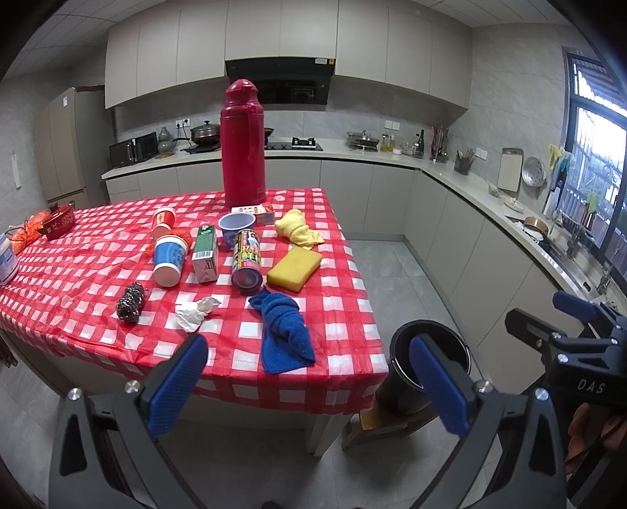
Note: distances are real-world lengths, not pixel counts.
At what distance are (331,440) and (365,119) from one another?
2.512 meters

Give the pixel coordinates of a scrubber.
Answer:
[131,302]

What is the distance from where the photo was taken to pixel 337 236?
566 mm

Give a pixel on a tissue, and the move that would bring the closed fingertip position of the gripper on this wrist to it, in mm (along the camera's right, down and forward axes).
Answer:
(194, 313), offset (-166, 34, 193)

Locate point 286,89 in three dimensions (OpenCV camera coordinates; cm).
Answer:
(-17.8, -161.1, 172.0)

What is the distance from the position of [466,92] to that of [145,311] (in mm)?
2785

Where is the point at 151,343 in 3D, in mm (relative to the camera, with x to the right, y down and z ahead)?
(-236, 115, 296)

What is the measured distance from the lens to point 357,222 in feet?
7.012

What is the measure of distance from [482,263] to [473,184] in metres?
0.794

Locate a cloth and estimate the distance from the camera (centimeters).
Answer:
(285, 329), 30.2 centimeters

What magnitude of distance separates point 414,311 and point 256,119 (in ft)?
4.988

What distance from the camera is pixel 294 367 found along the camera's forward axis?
29.1 cm

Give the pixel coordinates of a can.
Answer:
(246, 260)

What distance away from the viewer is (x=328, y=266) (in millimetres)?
467

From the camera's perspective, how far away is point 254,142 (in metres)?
0.572

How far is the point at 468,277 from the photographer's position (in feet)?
4.258

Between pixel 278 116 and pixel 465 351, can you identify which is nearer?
pixel 465 351

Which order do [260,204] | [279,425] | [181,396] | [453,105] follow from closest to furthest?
1. [181,396]
2. [260,204]
3. [279,425]
4. [453,105]

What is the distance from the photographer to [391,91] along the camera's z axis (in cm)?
180.5

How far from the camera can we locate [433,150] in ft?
6.889

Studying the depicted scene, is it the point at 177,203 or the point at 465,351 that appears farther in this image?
the point at 177,203
